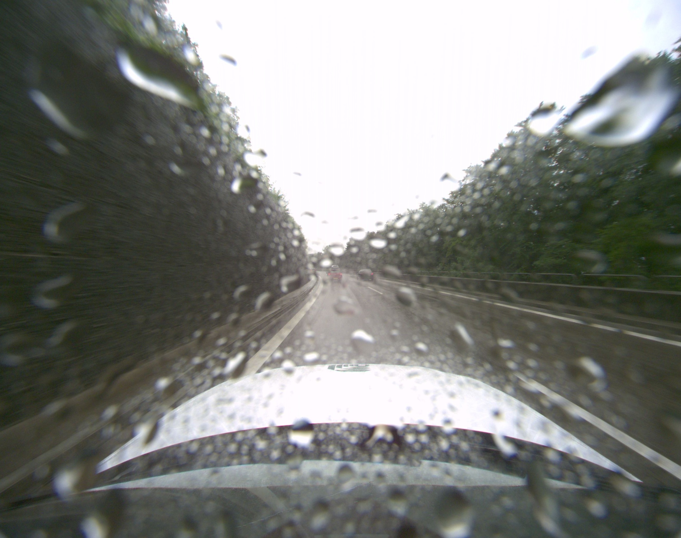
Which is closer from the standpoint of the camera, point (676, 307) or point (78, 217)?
point (78, 217)

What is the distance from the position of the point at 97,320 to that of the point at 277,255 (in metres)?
11.0

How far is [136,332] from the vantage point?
3.82 metres

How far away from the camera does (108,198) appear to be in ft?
13.0

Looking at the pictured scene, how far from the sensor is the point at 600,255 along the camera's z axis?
13.7m

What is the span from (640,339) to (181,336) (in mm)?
9262

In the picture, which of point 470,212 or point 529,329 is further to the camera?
point 470,212

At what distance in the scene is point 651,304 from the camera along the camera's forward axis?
263 inches

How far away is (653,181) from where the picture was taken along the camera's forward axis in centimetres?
1337

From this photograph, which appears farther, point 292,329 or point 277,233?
point 277,233

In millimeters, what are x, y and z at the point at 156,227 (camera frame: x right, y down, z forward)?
(-3624, -756, 4886)

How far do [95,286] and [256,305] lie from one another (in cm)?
560

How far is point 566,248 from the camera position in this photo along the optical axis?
20.1 meters

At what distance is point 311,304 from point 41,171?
8.93 meters

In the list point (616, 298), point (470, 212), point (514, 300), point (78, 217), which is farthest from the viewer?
point (470, 212)

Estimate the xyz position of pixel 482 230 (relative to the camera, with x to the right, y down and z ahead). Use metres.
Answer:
(18.93, -5.02, 35.12)

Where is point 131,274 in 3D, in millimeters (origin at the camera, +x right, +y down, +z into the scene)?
(-3365, 107, 4016)

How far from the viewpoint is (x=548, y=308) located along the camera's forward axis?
356 inches

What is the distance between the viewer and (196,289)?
225 inches

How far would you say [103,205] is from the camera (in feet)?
12.7

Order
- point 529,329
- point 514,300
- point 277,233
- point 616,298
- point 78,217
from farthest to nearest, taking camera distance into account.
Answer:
point 277,233, point 514,300, point 616,298, point 529,329, point 78,217

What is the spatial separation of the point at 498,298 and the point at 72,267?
13.9m

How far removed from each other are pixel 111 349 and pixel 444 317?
24.7ft
